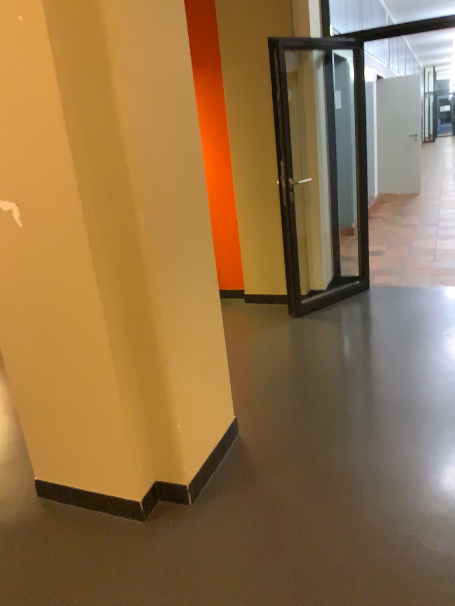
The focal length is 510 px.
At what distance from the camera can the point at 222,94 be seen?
400 centimetres

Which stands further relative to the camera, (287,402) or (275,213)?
(275,213)

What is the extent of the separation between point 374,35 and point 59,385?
11.5 feet

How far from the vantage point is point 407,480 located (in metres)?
2.07

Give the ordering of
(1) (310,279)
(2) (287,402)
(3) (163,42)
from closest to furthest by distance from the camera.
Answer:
1. (3) (163,42)
2. (2) (287,402)
3. (1) (310,279)

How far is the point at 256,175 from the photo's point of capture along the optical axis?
411 centimetres

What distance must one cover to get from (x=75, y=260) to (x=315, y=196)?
112 inches

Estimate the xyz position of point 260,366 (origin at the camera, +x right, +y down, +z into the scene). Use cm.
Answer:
(22, 45, 323)

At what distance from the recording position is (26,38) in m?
1.53

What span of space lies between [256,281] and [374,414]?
206 centimetres

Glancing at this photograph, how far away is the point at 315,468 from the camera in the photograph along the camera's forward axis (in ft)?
7.24

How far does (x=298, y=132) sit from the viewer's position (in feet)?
12.9

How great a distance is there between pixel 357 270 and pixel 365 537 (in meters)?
2.90

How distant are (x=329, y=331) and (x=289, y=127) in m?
1.58

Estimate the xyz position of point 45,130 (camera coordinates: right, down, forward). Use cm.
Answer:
(-58, -53, 162)

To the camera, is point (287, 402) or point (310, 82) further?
point (310, 82)

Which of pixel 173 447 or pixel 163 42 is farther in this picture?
pixel 173 447

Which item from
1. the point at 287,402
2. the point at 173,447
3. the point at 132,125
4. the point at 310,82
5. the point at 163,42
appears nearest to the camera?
the point at 132,125

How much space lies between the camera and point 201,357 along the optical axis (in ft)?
7.20

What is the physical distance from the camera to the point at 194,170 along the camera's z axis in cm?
211

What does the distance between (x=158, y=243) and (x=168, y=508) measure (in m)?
1.08

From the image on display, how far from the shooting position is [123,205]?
1756 mm

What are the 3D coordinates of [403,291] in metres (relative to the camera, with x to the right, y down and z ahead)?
(1.51, -0.04, 4.35)
